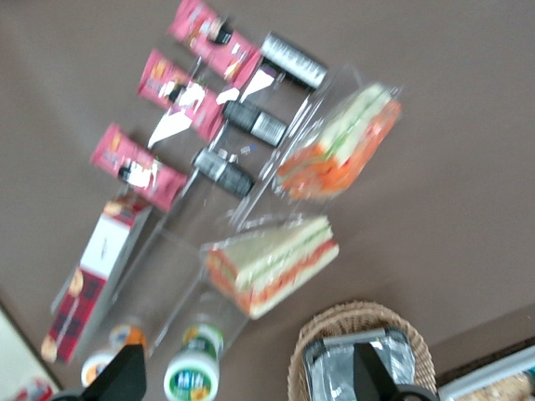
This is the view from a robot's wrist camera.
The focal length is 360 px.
tool-frame planar fingertip move to the green-lidded cup at (193, 377) - left: 73 millimetres, down: 127 millimetres
forward distance from the gripper tips along the gripper's pointing direction to the green-lidded cup at (193, 377) - 190 millimetres
